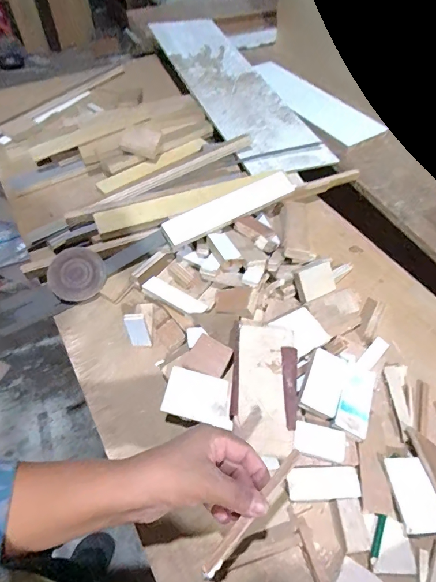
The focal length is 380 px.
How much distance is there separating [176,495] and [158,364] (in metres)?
0.243

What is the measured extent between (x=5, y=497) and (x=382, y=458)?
38.2 centimetres

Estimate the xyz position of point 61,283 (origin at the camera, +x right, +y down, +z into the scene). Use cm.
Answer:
(-24.3, -1.2, 58.6)

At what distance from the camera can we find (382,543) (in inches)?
15.61

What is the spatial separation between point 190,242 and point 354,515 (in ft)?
1.391

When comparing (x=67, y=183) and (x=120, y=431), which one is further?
(x=67, y=183)

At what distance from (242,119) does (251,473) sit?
71.7 centimetres

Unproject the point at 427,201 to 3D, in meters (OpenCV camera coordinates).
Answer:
(0.398, -0.170, 0.719)

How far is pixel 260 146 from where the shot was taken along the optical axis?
29.88 inches

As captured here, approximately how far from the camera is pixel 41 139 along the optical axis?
790mm

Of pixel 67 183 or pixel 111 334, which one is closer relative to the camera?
pixel 111 334

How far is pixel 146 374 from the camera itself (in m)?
0.529

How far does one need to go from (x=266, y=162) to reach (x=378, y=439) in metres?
0.525

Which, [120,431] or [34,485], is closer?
[34,485]

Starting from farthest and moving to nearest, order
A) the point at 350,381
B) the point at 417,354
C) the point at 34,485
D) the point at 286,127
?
the point at 286,127 > the point at 417,354 > the point at 350,381 > the point at 34,485

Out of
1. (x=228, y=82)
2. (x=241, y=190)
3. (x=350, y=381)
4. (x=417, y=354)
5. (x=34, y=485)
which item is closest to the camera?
(x=34, y=485)

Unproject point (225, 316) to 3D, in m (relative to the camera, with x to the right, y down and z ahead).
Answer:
(0.011, 0.036, 0.530)

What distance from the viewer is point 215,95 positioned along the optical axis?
867mm

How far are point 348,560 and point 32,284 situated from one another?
151.3cm

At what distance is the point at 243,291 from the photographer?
0.545 meters

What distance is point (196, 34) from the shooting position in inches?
40.32

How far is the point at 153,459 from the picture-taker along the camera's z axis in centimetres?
31.3

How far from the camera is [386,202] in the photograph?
0.716 meters
